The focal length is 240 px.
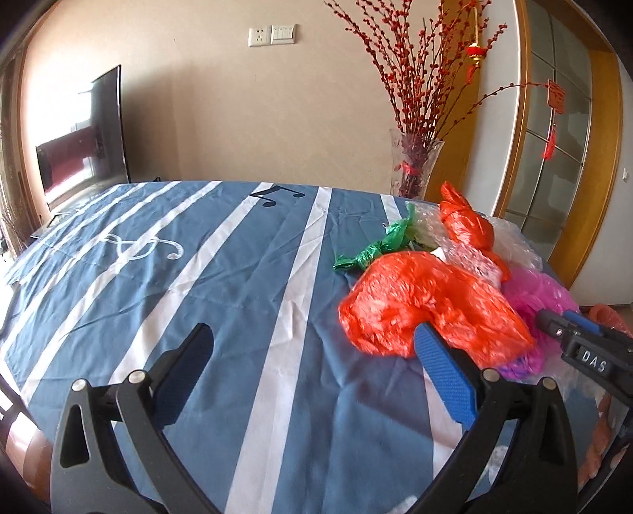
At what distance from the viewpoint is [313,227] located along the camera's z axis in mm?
358

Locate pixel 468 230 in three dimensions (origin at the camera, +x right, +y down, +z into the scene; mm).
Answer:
(155, -28, 209)

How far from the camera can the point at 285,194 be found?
466mm

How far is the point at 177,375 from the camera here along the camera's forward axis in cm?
7.0

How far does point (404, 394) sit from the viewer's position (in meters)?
0.157

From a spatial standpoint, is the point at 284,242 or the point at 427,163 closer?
the point at 284,242

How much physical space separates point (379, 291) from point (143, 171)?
1.252 meters

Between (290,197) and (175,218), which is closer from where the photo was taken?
(175,218)

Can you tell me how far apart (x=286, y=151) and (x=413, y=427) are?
2.920 feet

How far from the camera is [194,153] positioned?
0.867 m

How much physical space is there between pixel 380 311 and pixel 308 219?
9.20 inches

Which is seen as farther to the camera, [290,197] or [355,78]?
[355,78]

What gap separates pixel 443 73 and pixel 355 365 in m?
0.509

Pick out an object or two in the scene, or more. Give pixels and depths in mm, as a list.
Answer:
- twisted green bag (376, 249): 258 mm
- desk (237, 277): 259 mm
- large red plastic bag (427, 308): 163 mm

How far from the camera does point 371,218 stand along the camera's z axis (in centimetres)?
39.6

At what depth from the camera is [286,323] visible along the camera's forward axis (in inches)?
8.38

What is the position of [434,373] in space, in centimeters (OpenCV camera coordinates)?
(5.1, 4.9, 8.6)

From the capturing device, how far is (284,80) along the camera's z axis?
2.209 ft
